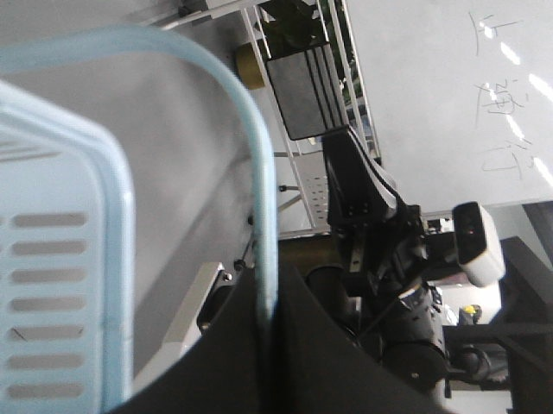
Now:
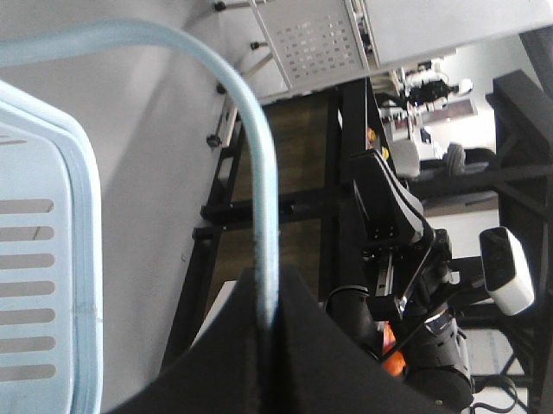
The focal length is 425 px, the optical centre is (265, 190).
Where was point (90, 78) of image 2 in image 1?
[154, 197]
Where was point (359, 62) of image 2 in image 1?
hidden
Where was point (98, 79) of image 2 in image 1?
[160, 198]
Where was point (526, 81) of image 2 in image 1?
[523, 247]
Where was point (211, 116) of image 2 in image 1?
[240, 243]
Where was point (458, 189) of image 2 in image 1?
[465, 337]
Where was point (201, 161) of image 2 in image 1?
hidden
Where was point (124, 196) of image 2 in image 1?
[159, 301]
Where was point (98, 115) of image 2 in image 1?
[154, 227]
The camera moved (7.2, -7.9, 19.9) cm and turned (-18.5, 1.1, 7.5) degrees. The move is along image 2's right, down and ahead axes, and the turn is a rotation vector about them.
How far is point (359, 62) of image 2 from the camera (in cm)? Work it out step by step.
In image 1: hidden, so can't triangulate
Depth ≈ 190.0 cm
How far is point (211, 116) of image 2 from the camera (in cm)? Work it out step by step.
In image 1: (240, 243)
Lens distortion: small
With the camera's turn undone = (240, 243) rotated by (18.5, -1.1, -7.5) degrees = (230, 108)
Disparity in x = 230 - 211 = 19 px
Pixels from centre = 230 - 265 = -35 px
Depth = (focal length * move right - pixels from centre * move ahead) / disparity = (425 * 7.2 - (-35) * 19.9) / 19 = (3060 - (-696.5)) / 19 = 3756.5 / 19 = 197.7 cm
